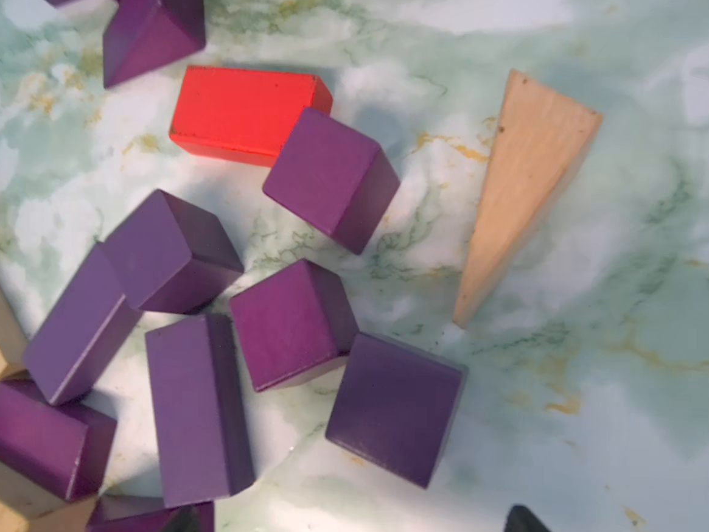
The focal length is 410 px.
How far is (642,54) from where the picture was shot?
0.134 m

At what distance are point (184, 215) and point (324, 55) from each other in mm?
81

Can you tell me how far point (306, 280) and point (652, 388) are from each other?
10.2 cm

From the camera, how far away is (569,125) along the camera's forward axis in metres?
0.106

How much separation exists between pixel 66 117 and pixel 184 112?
0.289 ft

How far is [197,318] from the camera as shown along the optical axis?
145 millimetres

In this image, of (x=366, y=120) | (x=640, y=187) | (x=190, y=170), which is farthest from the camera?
(x=190, y=170)

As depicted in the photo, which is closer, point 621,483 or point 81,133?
point 621,483

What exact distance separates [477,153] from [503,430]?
84 mm

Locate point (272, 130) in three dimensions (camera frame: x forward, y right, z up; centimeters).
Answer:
(15.0, -3.0, 4.5)

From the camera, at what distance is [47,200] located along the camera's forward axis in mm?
199

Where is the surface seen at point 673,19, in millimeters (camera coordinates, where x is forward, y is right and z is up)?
(133, 97, 69)

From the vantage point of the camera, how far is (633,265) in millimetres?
123

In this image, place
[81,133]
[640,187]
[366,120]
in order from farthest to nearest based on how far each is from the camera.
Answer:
[81,133] → [366,120] → [640,187]

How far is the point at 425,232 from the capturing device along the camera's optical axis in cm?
14.3

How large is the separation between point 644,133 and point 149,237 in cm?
16.0

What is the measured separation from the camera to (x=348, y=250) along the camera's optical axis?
13.9cm

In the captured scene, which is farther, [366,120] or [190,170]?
[190,170]

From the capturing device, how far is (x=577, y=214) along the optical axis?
130mm

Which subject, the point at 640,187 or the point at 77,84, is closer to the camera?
the point at 640,187

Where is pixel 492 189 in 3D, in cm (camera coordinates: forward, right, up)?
(10.9, 3.6, 1.8)

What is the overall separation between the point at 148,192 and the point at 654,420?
202 millimetres

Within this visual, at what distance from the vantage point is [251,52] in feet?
0.582
